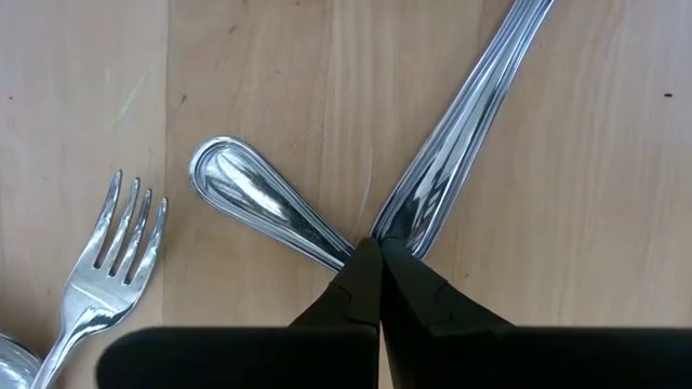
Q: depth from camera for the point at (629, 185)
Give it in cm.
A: 10.0 centimetres
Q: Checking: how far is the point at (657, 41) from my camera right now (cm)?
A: 9.3 centimetres
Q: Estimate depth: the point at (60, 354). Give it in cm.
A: 9.7 centimetres
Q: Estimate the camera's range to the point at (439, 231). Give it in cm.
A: 10.0 centimetres
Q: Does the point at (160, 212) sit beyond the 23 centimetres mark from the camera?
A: No
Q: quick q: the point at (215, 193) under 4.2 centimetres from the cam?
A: No
